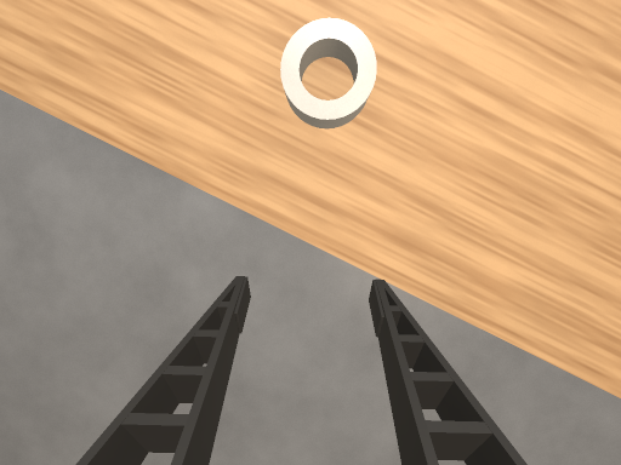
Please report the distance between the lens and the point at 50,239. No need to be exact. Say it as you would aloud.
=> Nineteen centimetres.
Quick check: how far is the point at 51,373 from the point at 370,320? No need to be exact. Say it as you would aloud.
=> Twenty-three centimetres.
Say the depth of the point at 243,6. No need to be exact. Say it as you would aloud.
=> Sixteen centimetres.
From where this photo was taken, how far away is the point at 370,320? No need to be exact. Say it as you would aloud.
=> Eighteen centimetres.
